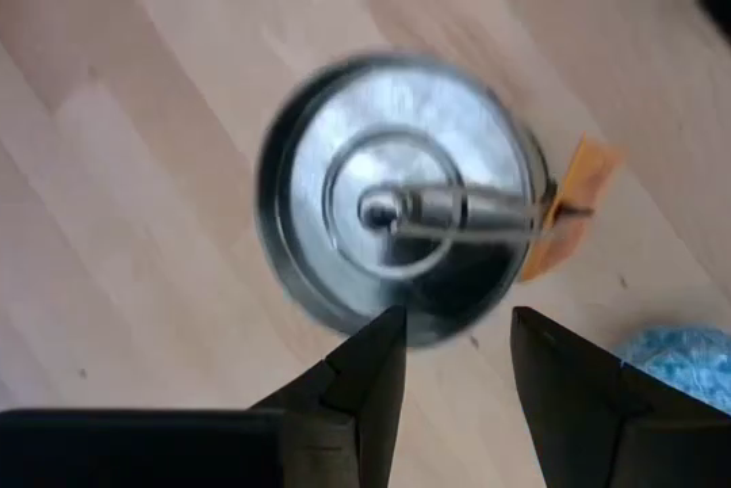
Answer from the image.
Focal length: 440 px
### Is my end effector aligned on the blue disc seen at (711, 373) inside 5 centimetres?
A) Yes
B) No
B)

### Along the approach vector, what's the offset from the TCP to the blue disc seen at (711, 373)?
2.1 centimetres

